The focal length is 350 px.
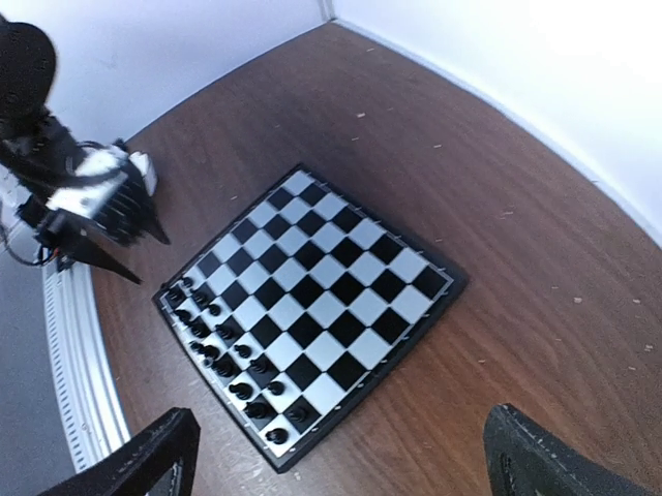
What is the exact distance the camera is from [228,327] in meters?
0.379

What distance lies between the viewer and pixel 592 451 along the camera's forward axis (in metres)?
0.249

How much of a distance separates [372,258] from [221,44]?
61.6 centimetres

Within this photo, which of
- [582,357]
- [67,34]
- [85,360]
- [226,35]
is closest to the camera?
[582,357]

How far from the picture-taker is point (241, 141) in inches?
22.19

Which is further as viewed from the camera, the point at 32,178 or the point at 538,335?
the point at 538,335

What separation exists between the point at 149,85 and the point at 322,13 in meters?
0.451

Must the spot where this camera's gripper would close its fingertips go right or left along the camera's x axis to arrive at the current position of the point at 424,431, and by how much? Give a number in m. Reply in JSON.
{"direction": "right", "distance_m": 0.085}

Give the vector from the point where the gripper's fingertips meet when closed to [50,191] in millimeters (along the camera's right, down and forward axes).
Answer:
(-211, -94, 103)

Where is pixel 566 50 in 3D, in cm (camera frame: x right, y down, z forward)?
(29.8, -25.3, 33.9)

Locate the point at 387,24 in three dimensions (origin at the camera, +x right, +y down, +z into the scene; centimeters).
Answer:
(10.6, -45.7, 62.3)

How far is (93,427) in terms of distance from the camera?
359 millimetres

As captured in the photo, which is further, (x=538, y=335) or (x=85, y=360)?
(x=85, y=360)

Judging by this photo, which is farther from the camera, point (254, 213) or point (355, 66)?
point (355, 66)

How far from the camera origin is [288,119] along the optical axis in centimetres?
56.6

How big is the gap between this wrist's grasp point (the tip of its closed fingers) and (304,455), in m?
0.269

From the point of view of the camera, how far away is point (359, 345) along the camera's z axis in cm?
34.6

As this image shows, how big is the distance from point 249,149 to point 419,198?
28.9 cm

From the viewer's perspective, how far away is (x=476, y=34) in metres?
0.457

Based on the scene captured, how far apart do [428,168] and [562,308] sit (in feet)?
0.816

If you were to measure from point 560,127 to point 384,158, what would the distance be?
0.275 metres

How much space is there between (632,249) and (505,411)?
1.367 feet

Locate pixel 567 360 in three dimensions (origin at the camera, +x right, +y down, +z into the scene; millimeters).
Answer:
(244, 122, 303)

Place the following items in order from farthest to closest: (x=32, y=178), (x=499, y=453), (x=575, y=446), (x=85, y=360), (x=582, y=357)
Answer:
(x=85, y=360)
(x=582, y=357)
(x=575, y=446)
(x=32, y=178)
(x=499, y=453)

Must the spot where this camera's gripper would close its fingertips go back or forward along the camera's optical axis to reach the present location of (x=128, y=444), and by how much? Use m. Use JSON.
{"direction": "back", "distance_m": 0.026}

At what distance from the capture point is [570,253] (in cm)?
35.7

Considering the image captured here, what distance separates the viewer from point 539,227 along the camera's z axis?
0.382 metres
